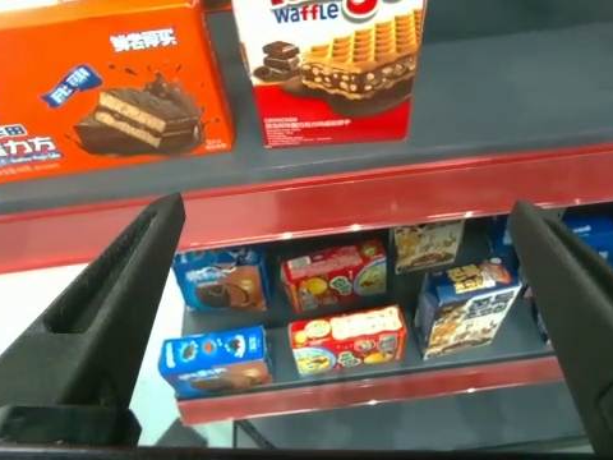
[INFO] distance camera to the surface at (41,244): 27.8 cm
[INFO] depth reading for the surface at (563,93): 30.0 cm
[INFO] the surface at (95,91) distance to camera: 24.1 cm
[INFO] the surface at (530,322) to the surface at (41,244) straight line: 61.7 cm
